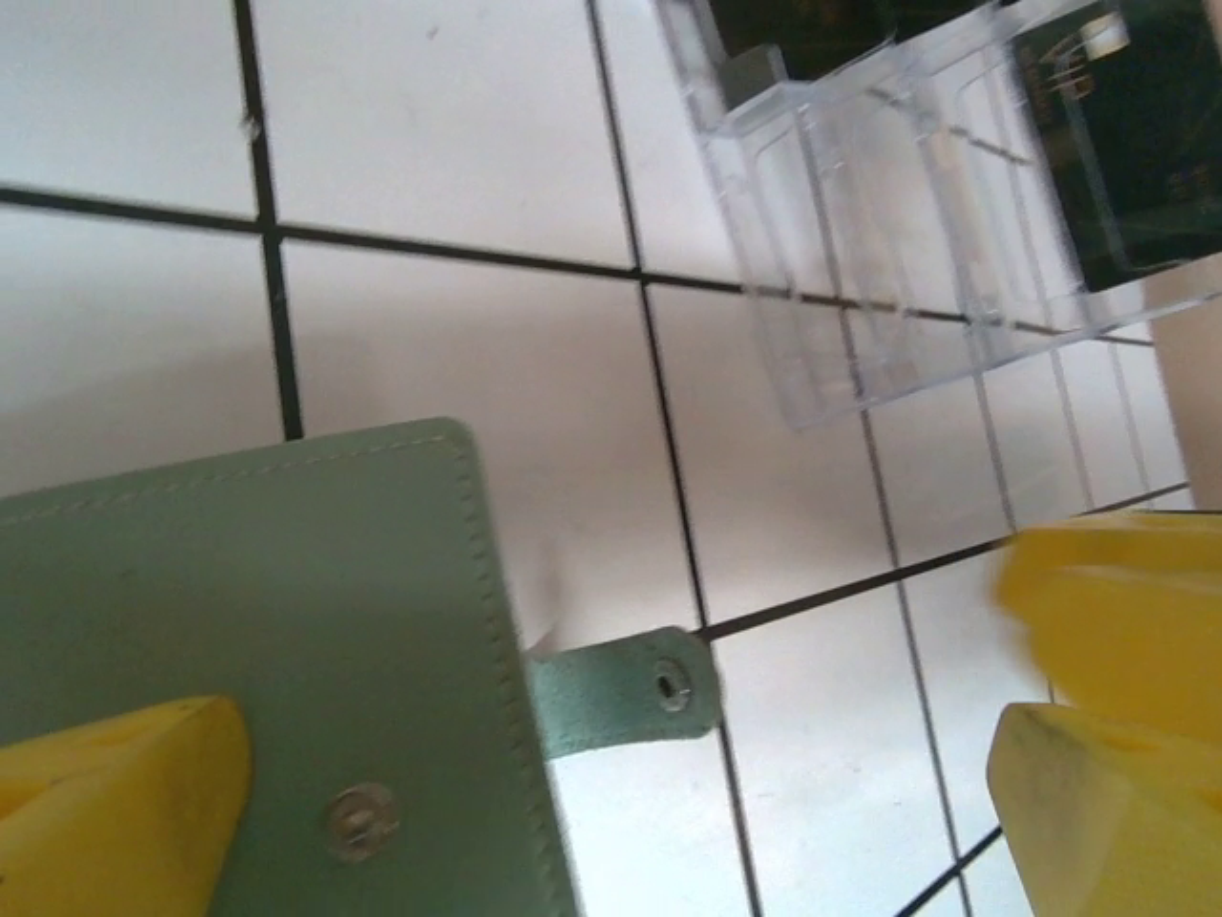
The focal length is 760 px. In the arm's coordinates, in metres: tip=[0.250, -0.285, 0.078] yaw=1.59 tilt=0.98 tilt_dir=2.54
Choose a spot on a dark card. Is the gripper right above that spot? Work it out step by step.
Dark card: pixel (1127, 134)
Spot straight below the gripper: (491, 726)
Gap right in the picture ≈ 0.183 m
Gap up in the picture ≈ 0.168 m
Picture right, in the arm's axes = (cos(yaw), sin(yaw)) = (cos(1.59), sin(1.59)) = (-0.019, 1.000)
Picture up, in the arm's axes = (-sin(yaw), cos(yaw)) = (-1.000, -0.019)
Move = gap right × picture right + gap up × picture up = 0.183 × (-0.019, 1.000) + 0.168 × (-1.000, -0.019) = (-0.171, 0.180) m
Goal = tip + move = (0.250, -0.285) + (-0.171, 0.180) = (0.079, -0.105) m
Distance to move = √((-0.171)² + 0.180²) = 0.248 m
Lined up (within 0.02 m)? 0.248 ≥ 0.02, so no
